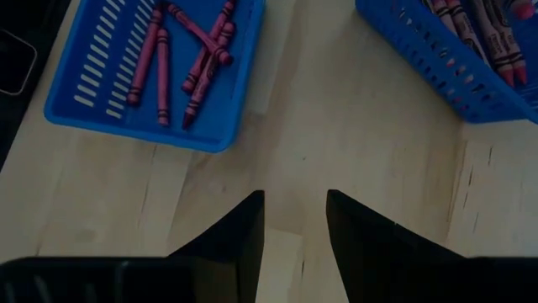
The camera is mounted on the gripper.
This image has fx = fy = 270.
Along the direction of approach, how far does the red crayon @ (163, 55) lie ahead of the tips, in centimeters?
12.9 cm

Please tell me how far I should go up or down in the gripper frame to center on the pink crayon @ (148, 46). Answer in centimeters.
up by 5.9 cm

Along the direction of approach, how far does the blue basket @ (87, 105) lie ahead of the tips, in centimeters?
8.3 cm

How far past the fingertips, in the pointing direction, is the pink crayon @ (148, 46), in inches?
5.3 in

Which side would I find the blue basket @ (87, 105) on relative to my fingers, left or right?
left

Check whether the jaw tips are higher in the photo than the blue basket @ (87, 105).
no

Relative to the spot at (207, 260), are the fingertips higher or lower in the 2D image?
higher

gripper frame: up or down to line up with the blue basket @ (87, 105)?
up

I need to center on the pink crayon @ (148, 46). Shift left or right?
left

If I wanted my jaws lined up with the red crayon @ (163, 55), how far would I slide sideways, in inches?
left by 3.7 in

